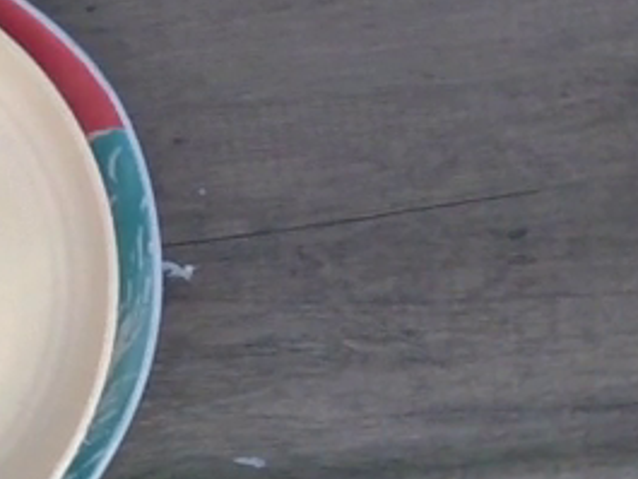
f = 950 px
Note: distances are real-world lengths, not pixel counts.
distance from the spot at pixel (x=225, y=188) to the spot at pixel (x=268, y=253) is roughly three centimetres
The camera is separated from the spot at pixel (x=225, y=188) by thirty-three centimetres.
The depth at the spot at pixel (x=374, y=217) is thirty-four centimetres.
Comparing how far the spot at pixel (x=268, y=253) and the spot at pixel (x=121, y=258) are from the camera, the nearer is the spot at pixel (x=121, y=258).
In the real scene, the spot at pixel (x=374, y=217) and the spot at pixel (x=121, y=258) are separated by ten centimetres, point to point.
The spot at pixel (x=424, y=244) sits thirty-four centimetres from the camera.
